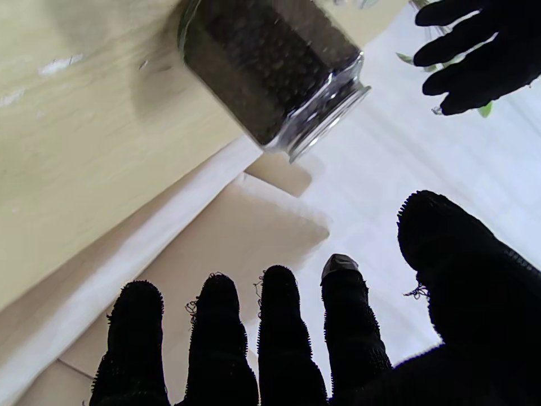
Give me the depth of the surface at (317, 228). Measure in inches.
roughly 23.9 in
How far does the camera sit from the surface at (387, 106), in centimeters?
roughly 78.4 cm
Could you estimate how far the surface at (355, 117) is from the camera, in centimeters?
roughly 74.1 cm
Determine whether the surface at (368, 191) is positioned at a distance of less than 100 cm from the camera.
yes
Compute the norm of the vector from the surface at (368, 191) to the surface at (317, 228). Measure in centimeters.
roughly 15.8 cm
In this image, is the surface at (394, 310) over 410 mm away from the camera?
yes
